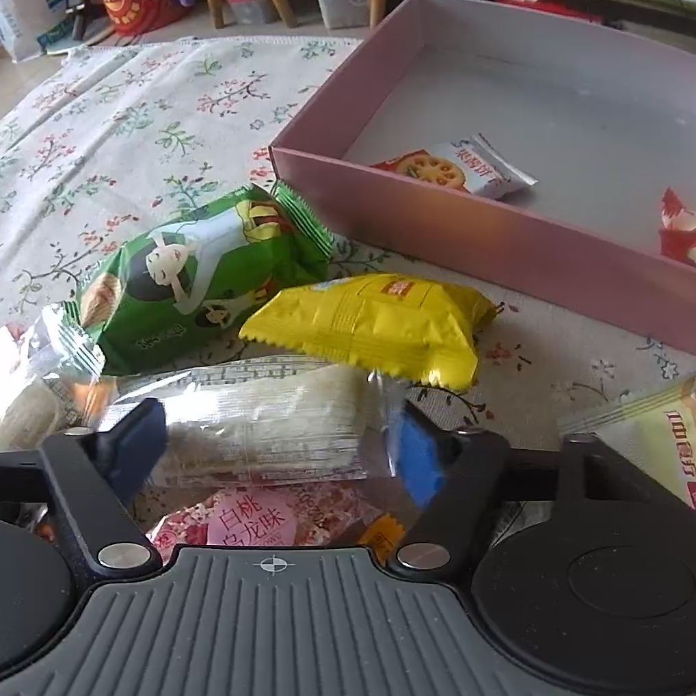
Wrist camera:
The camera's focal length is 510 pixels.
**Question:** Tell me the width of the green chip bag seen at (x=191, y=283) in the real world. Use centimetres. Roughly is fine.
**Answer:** I'd put it at 5 cm.

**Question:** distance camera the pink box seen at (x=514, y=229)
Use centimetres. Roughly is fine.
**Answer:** Around 17 cm.

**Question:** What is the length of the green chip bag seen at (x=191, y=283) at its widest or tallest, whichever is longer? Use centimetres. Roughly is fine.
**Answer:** My estimate is 10 cm.

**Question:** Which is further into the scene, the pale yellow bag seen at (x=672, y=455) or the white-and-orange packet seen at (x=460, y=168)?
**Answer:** My answer is the white-and-orange packet.

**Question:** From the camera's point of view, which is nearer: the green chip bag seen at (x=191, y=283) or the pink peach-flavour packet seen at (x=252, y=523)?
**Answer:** It looks like the pink peach-flavour packet is nearer.

